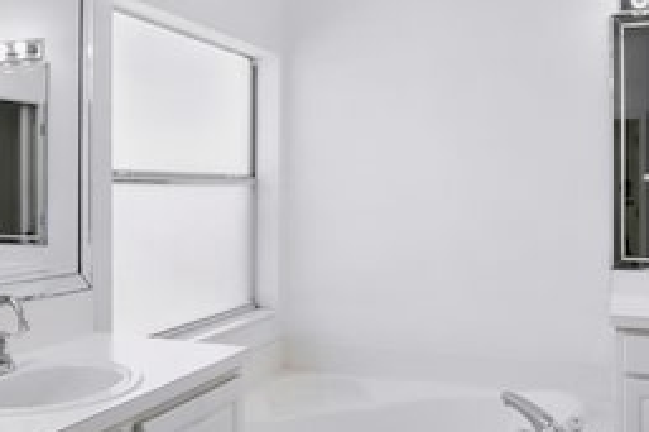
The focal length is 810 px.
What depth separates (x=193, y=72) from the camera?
319 cm

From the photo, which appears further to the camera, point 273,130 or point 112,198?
point 273,130

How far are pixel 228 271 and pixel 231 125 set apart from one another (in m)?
0.64

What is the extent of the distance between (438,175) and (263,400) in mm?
1162

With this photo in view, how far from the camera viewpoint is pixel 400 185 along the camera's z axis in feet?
11.4

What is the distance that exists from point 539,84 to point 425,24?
0.54 m

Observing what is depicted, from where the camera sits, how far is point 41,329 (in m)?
2.15

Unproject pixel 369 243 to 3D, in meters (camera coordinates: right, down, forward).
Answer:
(0.19, 0.11, 3.52)

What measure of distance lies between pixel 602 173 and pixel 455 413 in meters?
1.09

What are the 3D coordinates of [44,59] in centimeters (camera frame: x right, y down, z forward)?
(-76, -43, 214)

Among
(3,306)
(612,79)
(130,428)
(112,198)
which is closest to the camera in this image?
(130,428)

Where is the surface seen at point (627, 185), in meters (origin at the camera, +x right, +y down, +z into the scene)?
(1.16, -0.12, 3.14)

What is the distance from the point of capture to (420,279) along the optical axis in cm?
346

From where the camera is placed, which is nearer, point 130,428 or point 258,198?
point 130,428

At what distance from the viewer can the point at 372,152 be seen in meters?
3.50

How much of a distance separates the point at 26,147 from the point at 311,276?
1.75 metres

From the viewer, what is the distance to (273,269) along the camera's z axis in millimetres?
3616

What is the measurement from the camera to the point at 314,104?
358 cm

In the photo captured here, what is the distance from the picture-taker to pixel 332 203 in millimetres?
3570

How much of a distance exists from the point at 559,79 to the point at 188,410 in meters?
2.12

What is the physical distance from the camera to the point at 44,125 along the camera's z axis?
7.04 feet

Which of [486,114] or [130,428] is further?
[486,114]

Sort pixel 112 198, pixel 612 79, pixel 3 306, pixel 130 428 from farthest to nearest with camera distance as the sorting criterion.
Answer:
pixel 612 79 → pixel 112 198 → pixel 3 306 → pixel 130 428
